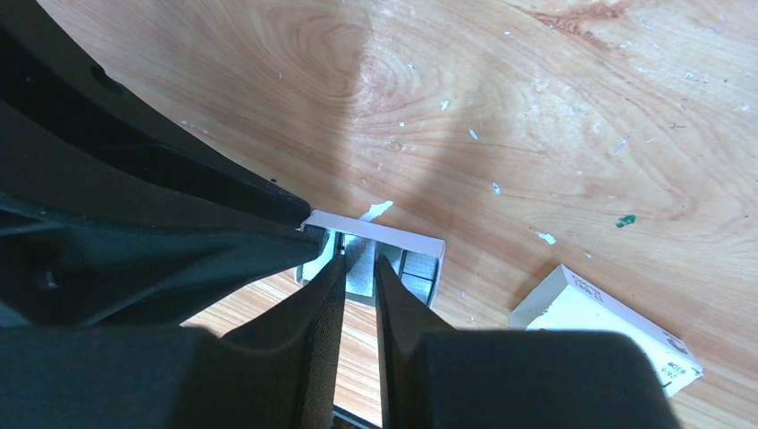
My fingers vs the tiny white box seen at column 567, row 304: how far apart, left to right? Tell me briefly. Probably 7.1 centimetres to the right.
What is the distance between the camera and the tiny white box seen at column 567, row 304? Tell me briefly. Close to 13.0 centimetres.
